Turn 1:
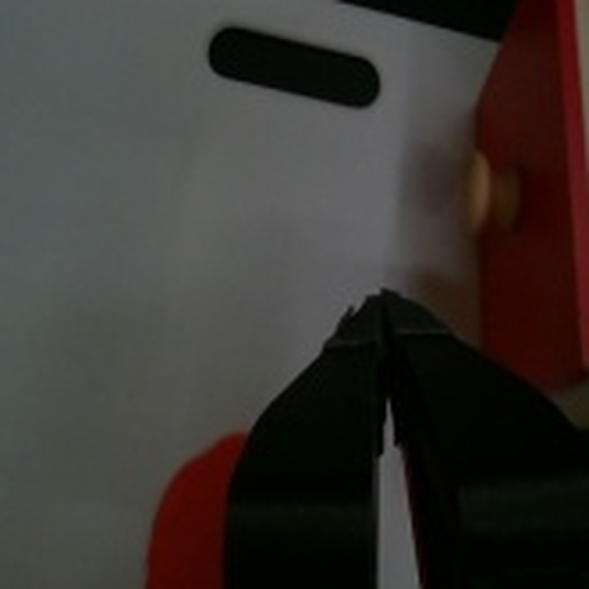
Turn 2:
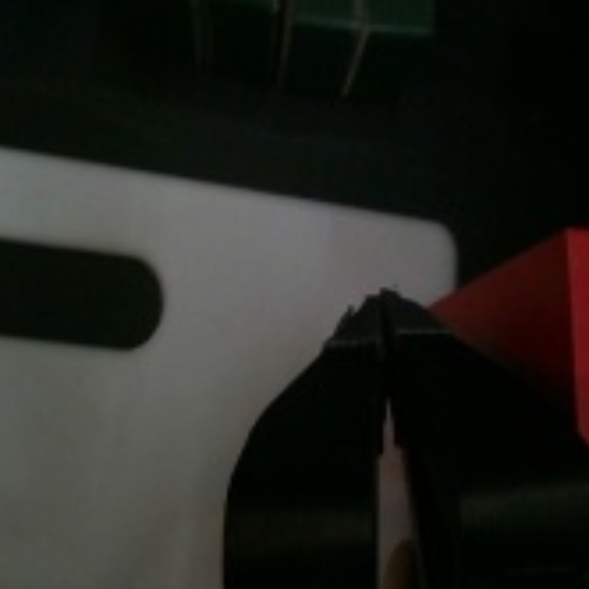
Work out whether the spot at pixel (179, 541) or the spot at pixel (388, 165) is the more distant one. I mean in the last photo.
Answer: The spot at pixel (388, 165).
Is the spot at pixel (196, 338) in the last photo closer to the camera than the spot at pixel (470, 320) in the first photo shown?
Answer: Yes.
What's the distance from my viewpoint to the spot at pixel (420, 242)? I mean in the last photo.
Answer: 226 mm.
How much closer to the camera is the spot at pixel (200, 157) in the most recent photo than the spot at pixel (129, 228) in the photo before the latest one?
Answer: 36 mm.
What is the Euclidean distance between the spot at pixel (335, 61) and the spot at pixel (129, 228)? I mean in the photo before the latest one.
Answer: 121 mm.
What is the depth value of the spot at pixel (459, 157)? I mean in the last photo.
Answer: 238 mm.
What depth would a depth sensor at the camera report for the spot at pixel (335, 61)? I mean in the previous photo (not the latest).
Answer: 288 mm.
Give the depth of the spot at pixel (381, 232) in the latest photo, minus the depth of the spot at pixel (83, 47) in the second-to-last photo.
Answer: -57 mm.
